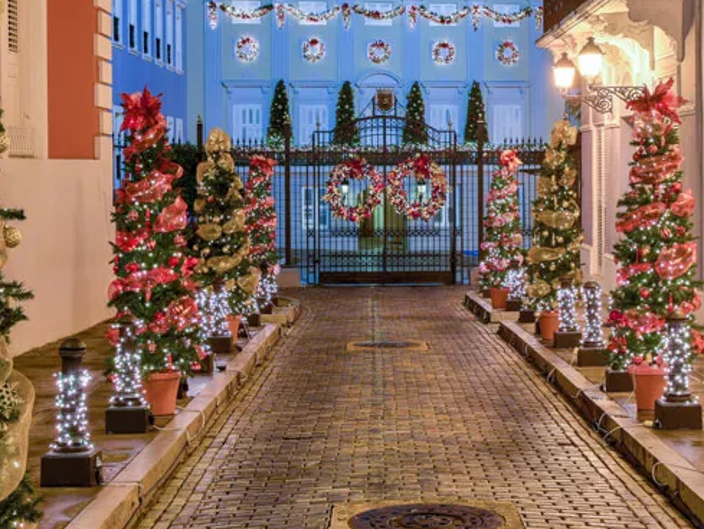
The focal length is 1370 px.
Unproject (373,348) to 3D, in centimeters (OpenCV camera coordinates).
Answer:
(29, 109, 1791)

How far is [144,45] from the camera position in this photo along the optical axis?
37443mm

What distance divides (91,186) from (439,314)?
667cm

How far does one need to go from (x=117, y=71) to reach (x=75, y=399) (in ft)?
85.7

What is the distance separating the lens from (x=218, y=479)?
9.79 meters

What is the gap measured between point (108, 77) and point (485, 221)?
8.19 m

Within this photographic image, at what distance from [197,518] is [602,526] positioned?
8.20ft

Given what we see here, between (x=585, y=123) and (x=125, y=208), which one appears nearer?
(x=125, y=208)

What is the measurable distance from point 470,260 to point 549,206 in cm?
1906

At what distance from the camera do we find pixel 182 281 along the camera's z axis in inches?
454

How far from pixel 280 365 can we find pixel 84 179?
4.17 m

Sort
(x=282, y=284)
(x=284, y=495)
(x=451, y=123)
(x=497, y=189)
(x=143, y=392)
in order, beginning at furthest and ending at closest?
1. (x=451, y=123)
2. (x=282, y=284)
3. (x=497, y=189)
4. (x=143, y=392)
5. (x=284, y=495)

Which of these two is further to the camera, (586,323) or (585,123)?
(585,123)

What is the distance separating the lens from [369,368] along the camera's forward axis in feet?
52.2

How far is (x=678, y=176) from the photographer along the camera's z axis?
38.1ft

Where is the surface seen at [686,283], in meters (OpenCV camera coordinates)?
(2.74, 0.15, 11.16)

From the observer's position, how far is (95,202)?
1904cm

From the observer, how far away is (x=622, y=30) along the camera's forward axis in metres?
20.6

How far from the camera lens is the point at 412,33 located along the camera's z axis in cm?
4719

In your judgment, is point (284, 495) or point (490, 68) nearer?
point (284, 495)

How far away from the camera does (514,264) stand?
21692 mm

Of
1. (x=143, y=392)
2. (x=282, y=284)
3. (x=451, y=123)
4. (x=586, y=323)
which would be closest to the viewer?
(x=143, y=392)

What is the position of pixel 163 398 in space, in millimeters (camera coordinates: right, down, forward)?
(-1562, 1107, 11401)
